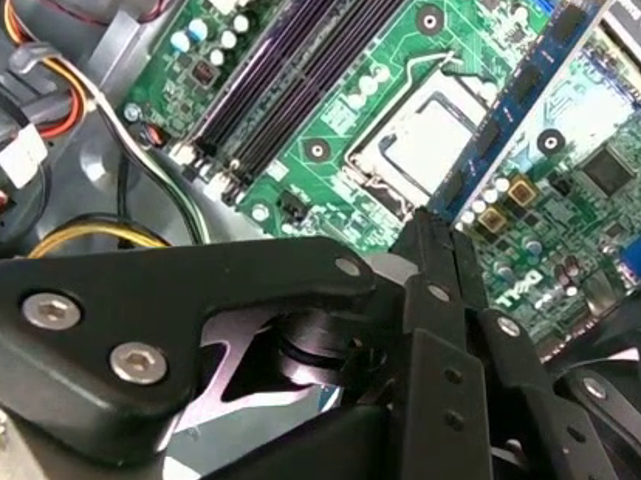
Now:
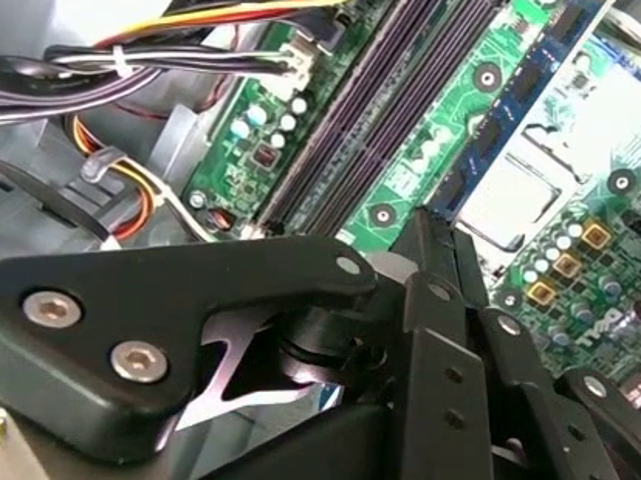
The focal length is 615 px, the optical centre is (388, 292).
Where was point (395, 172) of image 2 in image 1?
[332, 107]
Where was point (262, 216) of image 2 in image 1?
[195, 135]
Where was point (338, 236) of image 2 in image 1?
[271, 167]
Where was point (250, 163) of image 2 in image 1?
[189, 80]
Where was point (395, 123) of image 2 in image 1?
[335, 55]
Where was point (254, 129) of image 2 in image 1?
[196, 45]
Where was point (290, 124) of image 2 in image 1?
[230, 42]
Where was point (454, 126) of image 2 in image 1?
[394, 66]
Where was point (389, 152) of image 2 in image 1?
[326, 84]
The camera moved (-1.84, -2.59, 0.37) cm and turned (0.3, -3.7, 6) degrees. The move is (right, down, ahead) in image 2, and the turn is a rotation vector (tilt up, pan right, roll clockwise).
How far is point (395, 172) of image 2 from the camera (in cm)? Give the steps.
In image 1: (332, 107)
Lens distortion: small
Without the rotation = (332, 107) rotated by (-0.3, 3.7, -6) degrees = (353, 116)
Shift in y = 116 - 172 = -56 px
Pixels from centre = 116 - 292 = -176 px
Depth = (focal length × move down - pixels from centre × move ahead) / shift = (615 × (-2.59) - (-176) × 0.37) / (-56) = (-1592.85 - (-65.12)) / (-56) = -1527.73 / (-56) = 27.3 cm
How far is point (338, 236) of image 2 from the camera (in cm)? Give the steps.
In image 1: (271, 167)
Lens distortion: small
Without the rotation = (271, 167) rotated by (-0.3, 3.7, -6) degrees = (300, 182)
Shift in y = 182 - 236 = -54 px
Pixels from centre = 182 - 292 = -110 px
Depth = (focal length × move down - pixels from centre × move ahead) / shift = (615 × (-2.59) - (-110) × 0.37) / (-54) = (-1592.85 - (-40.7)) / (-54) = -1552.15 / (-54) = 28.7 cm
